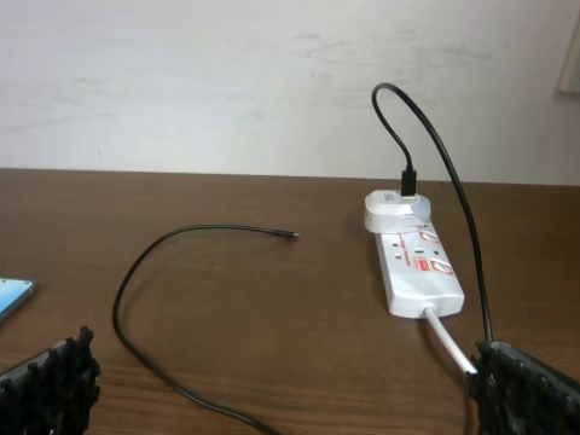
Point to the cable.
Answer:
(129, 344)

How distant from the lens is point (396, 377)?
0.29 meters

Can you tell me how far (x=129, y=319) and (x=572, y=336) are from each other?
0.38m

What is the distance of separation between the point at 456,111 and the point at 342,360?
415 mm

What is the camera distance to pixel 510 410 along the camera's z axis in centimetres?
8.2

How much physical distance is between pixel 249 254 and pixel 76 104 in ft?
1.28

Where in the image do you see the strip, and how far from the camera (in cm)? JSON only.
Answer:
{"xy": [421, 265], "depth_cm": 37.6}

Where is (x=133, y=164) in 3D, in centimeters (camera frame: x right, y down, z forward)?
(-25.6, -8.6, 63.8)

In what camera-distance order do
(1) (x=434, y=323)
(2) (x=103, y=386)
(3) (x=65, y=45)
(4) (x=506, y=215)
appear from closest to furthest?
(2) (x=103, y=386) → (1) (x=434, y=323) → (4) (x=506, y=215) → (3) (x=65, y=45)

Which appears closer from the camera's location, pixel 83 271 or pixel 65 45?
pixel 83 271

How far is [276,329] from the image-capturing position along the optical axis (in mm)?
336

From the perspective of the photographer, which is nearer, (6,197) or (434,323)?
(434,323)

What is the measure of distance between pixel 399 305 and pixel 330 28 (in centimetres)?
37.8

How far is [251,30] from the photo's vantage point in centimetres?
53.2

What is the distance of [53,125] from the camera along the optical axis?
0.61 metres

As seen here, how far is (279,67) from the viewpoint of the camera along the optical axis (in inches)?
21.71

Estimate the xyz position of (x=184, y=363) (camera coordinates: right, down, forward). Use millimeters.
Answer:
(-82, 114, 304)

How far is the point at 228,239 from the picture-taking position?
0.46 meters

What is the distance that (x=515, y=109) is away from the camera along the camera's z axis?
21.71 inches
